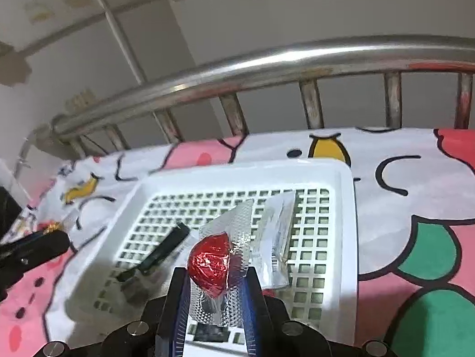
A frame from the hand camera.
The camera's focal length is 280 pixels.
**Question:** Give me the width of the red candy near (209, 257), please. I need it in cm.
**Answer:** Around 1.7 centimeters, I'd say.

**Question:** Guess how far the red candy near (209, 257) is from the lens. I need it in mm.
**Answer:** 111 millimeters.

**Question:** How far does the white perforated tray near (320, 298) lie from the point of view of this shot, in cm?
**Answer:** Estimated at 22.8 centimeters.

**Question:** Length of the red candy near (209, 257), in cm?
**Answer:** I'd guess 2.4 centimeters.

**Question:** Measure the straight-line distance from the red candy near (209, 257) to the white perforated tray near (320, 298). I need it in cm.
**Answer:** Straight line: 16.6 centimeters.

